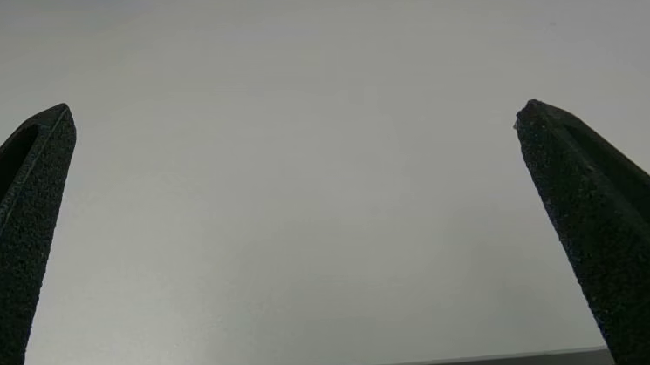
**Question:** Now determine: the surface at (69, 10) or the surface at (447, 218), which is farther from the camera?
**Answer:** The surface at (69, 10)

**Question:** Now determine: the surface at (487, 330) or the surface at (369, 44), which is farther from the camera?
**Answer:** The surface at (369, 44)

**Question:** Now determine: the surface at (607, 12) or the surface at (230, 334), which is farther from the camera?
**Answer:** The surface at (607, 12)

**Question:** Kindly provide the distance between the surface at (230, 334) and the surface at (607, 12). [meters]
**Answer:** 0.312 meters

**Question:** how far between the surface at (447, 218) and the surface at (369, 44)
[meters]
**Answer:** 0.145 meters

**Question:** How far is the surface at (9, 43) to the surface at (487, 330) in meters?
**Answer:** 0.383 meters

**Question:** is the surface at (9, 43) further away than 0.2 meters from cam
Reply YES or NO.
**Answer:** YES

